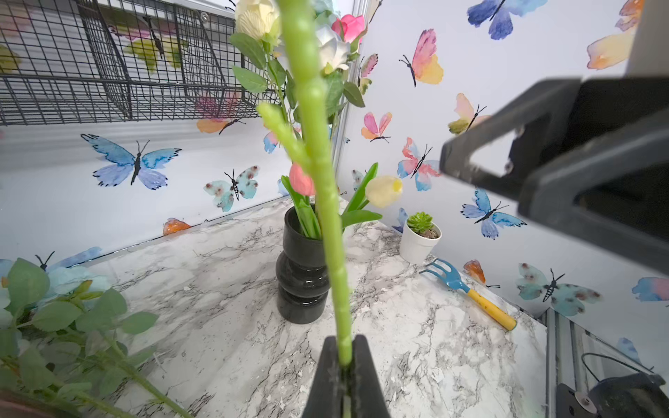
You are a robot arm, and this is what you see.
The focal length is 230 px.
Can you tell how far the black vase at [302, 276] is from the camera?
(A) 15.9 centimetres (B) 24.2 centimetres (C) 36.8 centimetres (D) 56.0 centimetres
(C)
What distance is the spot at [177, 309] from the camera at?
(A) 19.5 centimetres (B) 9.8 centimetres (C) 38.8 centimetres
(C)
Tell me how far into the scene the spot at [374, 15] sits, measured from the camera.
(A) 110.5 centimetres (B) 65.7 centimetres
(B)
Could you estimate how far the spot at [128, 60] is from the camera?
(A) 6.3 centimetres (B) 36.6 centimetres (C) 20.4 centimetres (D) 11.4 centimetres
(B)
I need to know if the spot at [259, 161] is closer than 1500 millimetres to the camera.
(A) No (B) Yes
(B)
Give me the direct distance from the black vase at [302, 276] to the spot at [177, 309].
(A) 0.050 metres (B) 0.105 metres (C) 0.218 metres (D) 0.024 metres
(C)
